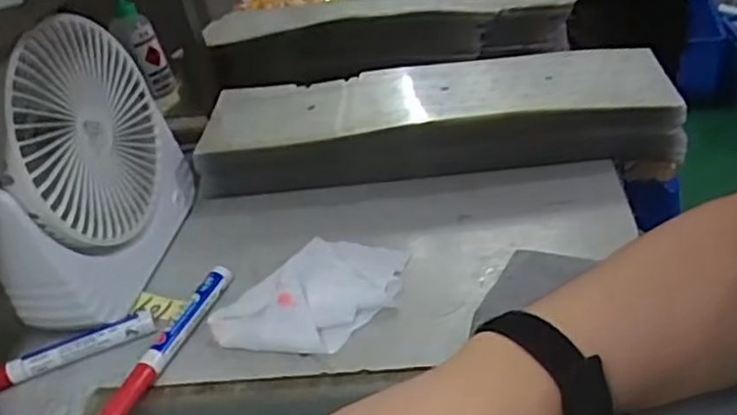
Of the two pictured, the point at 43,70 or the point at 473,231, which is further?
the point at 473,231

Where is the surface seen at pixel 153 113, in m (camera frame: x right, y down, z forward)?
(-0.185, -0.081, 0.597)

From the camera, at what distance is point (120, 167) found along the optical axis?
53.6 cm

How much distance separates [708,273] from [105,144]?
422 millimetres

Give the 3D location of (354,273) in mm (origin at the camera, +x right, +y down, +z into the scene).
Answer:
(-10, 50, 507)

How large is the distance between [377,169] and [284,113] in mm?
111

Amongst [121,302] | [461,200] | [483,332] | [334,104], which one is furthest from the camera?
[334,104]

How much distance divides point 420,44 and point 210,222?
0.300 m

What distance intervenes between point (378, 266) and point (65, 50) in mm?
270

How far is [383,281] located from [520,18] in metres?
0.386

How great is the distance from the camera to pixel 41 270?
1.548 ft

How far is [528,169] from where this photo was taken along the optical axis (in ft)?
1.951

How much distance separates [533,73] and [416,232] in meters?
0.194

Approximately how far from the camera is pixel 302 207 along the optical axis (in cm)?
61.4

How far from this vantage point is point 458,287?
1.586ft

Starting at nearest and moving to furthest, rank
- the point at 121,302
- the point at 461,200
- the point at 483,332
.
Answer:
the point at 483,332
the point at 121,302
the point at 461,200

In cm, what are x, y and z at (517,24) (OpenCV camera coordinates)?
(16.4, -20.2, 73.2)

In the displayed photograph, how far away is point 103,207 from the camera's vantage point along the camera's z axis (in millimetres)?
511

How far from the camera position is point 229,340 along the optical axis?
1.582ft

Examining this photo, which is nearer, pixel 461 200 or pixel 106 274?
pixel 106 274

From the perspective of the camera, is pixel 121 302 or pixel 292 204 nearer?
pixel 121 302

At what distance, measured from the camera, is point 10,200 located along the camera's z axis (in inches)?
17.53

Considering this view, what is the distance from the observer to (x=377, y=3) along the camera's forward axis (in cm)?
77.5
